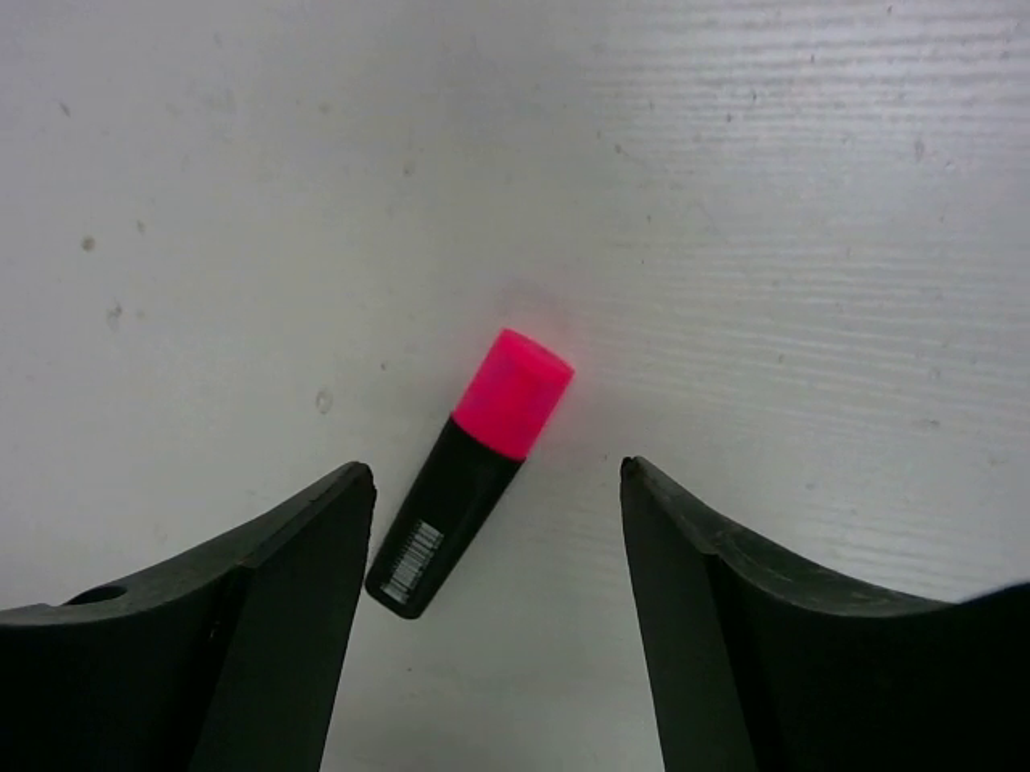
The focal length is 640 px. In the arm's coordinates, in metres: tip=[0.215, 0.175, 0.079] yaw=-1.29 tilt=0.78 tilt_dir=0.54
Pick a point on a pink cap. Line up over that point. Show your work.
Pink cap: at (512, 394)
Spot straight below the gripper: (536, 436)
Offset right in the image ≈ -0.006 m
Offset up in the image ≈ 0.013 m
Image right, in the arm's axes = (cos(yaw), sin(yaw)) = (cos(-1.29), sin(-1.29)) = (0.277, -0.961)
Image up, in the arm's axes = (-sin(yaw), cos(yaw)) = (0.961, 0.277)
Move = offset right × image right + offset up × image up = -0.006 × (0.277, -0.961) + 0.013 × (0.961, 0.277) = (0.011, 0.009) m
Goal = tip + move = (0.215, 0.175) + (0.011, 0.009) = (0.226, 0.184) m
Distance to move = √(0.011² + 0.009²) = 0.014 m
Lined up to begin with (within 0.02 m)? 0.014 < 0.02, so yes
